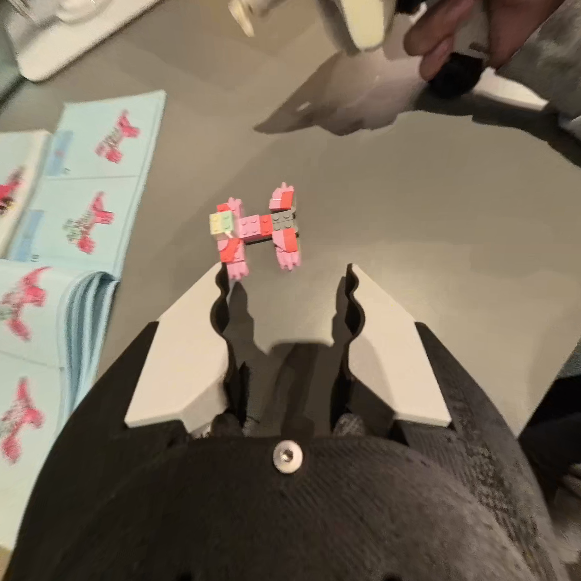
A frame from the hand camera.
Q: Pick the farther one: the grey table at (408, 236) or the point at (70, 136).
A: The point at (70, 136) is more distant.
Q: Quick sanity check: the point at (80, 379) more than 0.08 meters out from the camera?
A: yes
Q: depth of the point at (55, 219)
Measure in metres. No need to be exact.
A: It's about 0.23 meters away.
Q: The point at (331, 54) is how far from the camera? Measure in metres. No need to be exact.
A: That's 0.22 meters.
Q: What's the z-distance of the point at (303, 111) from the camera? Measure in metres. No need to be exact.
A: Estimated at 0.21 meters.
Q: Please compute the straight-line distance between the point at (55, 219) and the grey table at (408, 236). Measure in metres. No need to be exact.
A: approx 0.31 meters
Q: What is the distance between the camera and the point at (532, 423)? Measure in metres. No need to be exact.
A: It's 0.17 meters away.
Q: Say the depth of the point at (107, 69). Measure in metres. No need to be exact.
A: 0.27 meters from the camera.
